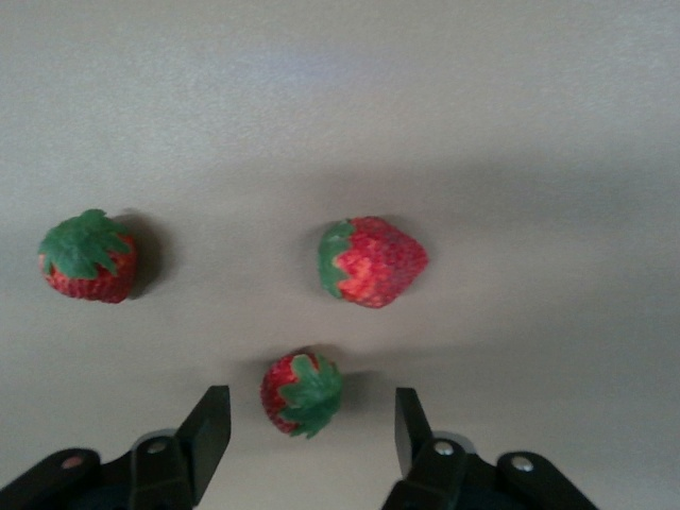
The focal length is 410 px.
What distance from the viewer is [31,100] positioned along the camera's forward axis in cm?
15.5

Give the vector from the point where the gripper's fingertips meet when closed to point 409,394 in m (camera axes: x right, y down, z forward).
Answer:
(0.034, -0.011, -0.019)

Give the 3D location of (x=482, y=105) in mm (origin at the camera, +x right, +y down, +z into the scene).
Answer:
(50, -54, 146)

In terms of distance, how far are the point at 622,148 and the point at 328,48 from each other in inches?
4.39

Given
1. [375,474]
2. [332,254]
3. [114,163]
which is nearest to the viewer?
[332,254]

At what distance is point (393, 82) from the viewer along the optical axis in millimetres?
146

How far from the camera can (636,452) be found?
17.9cm

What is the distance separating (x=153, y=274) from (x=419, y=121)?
4.83 inches

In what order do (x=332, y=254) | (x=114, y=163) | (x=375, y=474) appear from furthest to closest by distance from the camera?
(x=375, y=474)
(x=114, y=163)
(x=332, y=254)

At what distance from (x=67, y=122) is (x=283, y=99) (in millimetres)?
84

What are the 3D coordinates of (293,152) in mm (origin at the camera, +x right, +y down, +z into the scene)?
(-18, -39, 154)

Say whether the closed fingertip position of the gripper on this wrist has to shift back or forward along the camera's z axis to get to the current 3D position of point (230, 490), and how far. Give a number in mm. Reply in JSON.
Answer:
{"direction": "forward", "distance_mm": 34}

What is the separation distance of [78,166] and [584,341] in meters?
0.216

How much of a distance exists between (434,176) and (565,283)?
0.223 ft

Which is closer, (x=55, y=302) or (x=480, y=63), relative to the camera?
(x=480, y=63)

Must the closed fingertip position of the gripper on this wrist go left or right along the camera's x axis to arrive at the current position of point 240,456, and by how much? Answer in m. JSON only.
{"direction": "left", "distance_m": 0.037}

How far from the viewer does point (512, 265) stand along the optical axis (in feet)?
0.528

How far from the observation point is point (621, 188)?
0.151 meters

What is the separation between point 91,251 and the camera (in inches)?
5.57

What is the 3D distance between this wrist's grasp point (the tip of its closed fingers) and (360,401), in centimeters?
2.6

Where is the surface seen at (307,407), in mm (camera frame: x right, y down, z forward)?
(-13, 57, 155)

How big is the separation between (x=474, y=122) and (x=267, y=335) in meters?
0.117

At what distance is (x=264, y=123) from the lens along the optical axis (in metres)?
0.152

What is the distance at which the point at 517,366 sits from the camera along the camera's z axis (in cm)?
17.2

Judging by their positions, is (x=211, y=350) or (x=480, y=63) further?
(x=211, y=350)

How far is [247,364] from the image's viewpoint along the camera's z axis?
17.9cm
